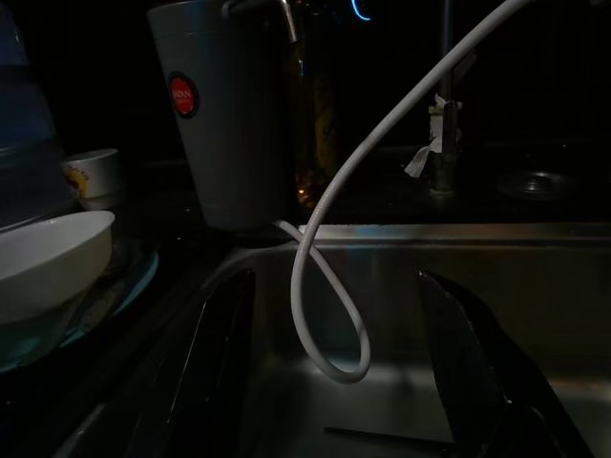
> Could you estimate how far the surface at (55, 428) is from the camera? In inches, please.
I'd say 9.8 inches.
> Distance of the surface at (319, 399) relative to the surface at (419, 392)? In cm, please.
Around 12.2 centimetres, point to point.
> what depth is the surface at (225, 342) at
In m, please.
The surface at (225, 342) sits about 0.074 metres away.
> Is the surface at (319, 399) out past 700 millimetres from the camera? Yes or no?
no
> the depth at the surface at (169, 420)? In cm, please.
It's 6.0 centimetres away.
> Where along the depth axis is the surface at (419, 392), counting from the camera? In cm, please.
46.5 centimetres from the camera.
